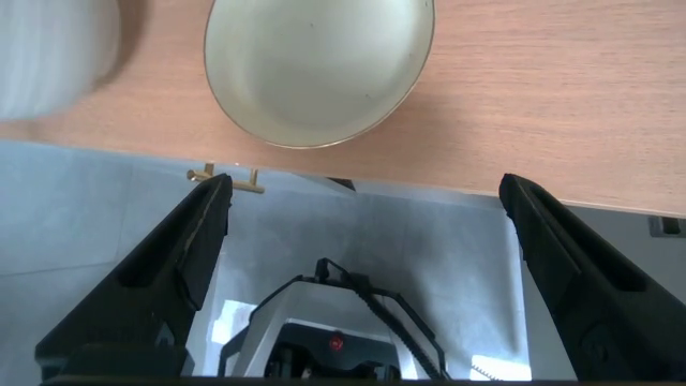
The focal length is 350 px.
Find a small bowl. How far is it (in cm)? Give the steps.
Position in the image: (319, 64)
Edge pixels: (206, 74), (419, 74)
Size in pixels = 419 - 206 = 213 px
True size ≈ 13.8 cm
Distance = focal length · true size / size in pixels = 350 · 13.8 / 213 = 22.7 cm
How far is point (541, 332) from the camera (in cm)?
66.7
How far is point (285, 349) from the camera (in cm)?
78.3
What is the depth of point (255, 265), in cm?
104.6
